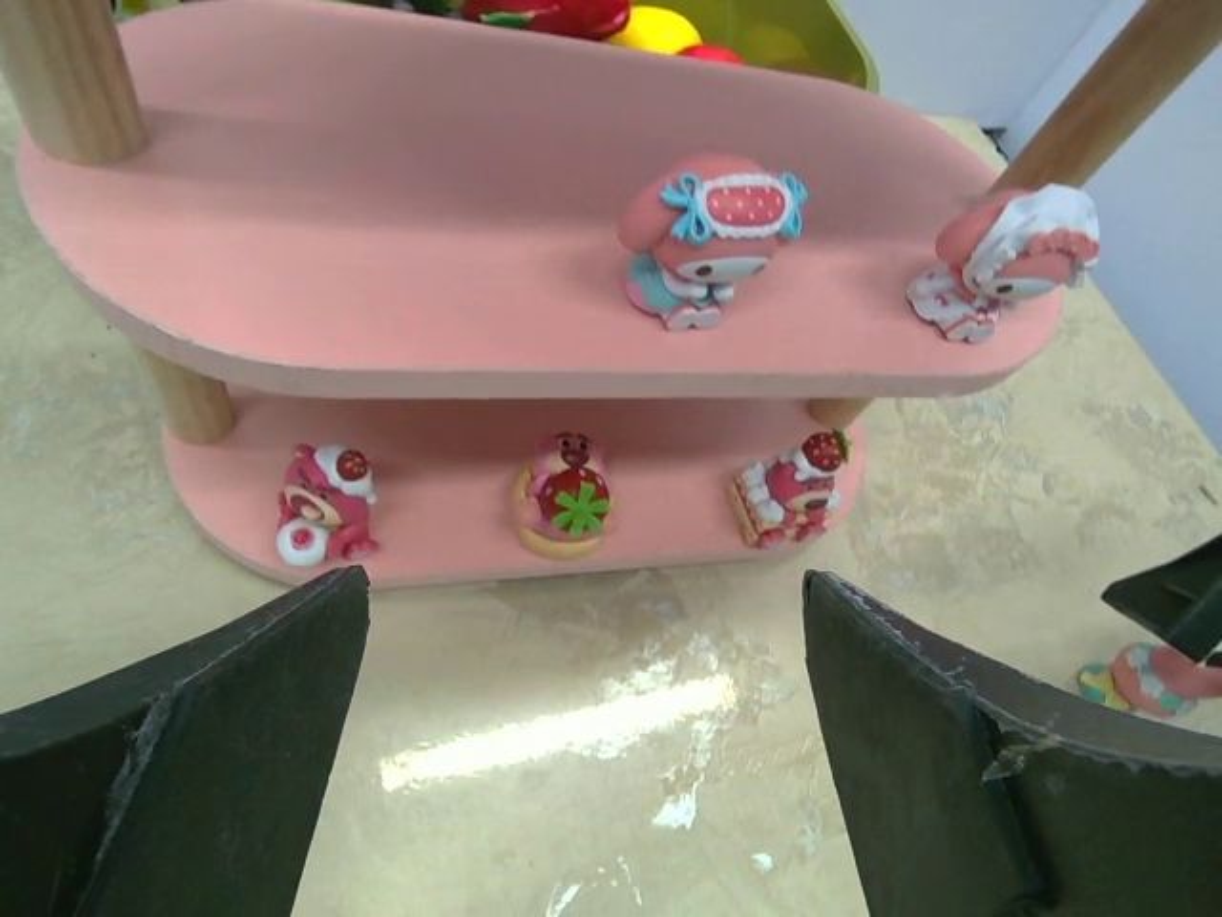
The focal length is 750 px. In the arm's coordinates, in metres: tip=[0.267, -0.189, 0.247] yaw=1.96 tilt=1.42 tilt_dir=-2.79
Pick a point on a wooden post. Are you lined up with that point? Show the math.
Wooden post: pixel (1169, 37)
Spot straight below the gripper: (471, 789)
Error right in the image: about 0.196 m
Error up in the image: about 0.208 m
Image right, in the arm's axes = (cos(yaw), sin(yaw)) = (cos(1.96), sin(1.96)) = (-0.379, 0.925)
Image up, in the arm's axes = (-sin(yaw), cos(yaw)) = (-0.925, -0.379)
Move = error right * image right + error up * image up = 0.196 * (-0.379, 0.925) + 0.208 * (-0.925, -0.379) = (-0.267, 0.102) m
New position = tip + move = (0.267, -0.189) + (-0.267, 0.102) = (0.000, -0.087) m
Distance to move = sqrt((-0.267)^2 + 0.102^2) = 0.286 m
Lined up (within 0.02 m)? 0.286 >= 0.02, so no
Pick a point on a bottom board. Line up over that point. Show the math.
Bottom board: pixel (447, 459)
Spot straight below the gripper: (471, 789)
Error right in the image: about -0.031 m
Error up in the image: about 0.153 m
Image right, in the arm's axes = (cos(yaw), sin(yaw)) = (cos(1.96), sin(1.96)) = (-0.379, 0.925)
Image up, in the arm's axes = (-sin(yaw), cos(yaw)) = (-0.925, -0.379)
Move = error right * image right + error up * image up = -0.031 * (-0.379, 0.925) + 0.153 * (-0.925, -0.379) = (-0.130, -0.087) m
New position = tip + move = (0.267, -0.189) + (-0.130, -0.087) = (0.137, -0.276) m
Distance to move = sqrt((-0.130)^2 + (-0.087)^2) = 0.156 m
Lined up already (within 0.02 m)? 0.156 >= 0.02, so no
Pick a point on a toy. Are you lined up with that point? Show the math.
Toy: pixel (1024, 243)
Spot straight below the gripper: (471, 789)
Error right in the image: about 0.141 m
Error up in the image: about 0.131 m
Image right, in the arm's axes = (cos(yaw), sin(yaw)) = (cos(1.96), sin(1.96)) = (-0.379, 0.925)
Image up, in the arm's axes = (-sin(yaw), cos(yaw)) = (-0.925, -0.379)
Move = error right * image right + error up * image up = 0.141 * (-0.379, 0.925) + 0.131 * (-0.925, -0.379) = (-0.175, 0.081) m
New position = tip + move = (0.267, -0.189) + (-0.175, 0.081) = (0.092, -0.108) m
Distance to move = sqrt((-0.175)^2 + 0.081^2) = 0.193 m
Lined up (within 0.02 m)? 0.193 >= 0.02, so no
